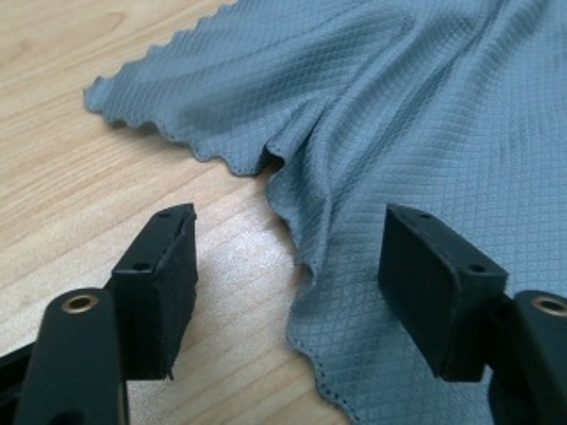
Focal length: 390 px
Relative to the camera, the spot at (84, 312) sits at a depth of 5.9 cm.
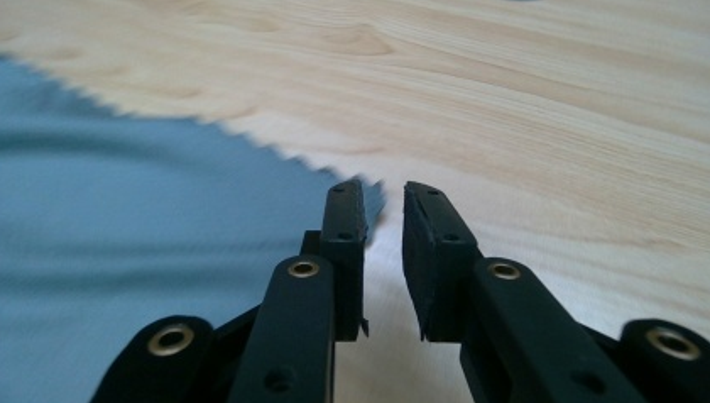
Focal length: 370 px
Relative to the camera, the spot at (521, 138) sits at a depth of 15.7 cm.
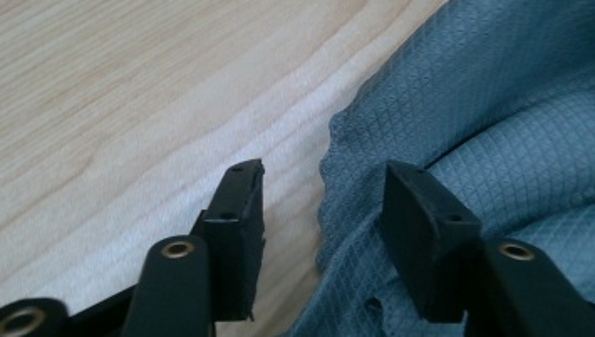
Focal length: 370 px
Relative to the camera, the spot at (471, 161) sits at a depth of 9.8 cm.
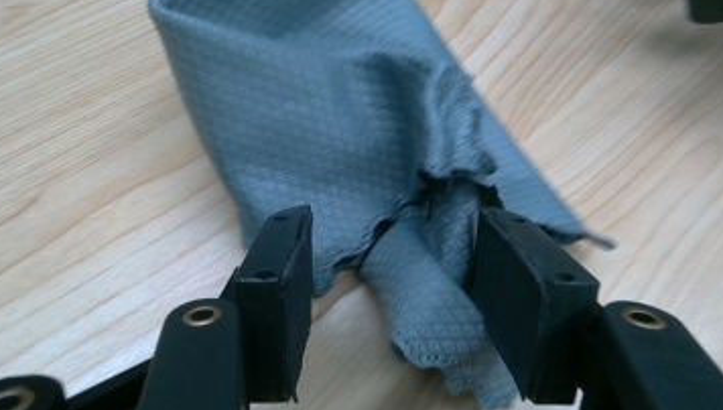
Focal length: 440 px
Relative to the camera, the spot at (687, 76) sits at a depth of 17.8 cm.
